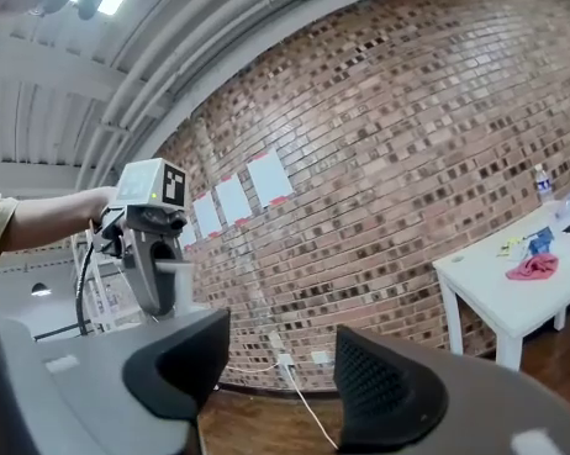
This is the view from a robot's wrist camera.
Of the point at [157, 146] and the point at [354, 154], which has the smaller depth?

the point at [354, 154]

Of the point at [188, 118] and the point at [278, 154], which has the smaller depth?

the point at [278, 154]

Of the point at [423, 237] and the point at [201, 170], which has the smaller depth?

the point at [423, 237]

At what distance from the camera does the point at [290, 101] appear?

37.8 in

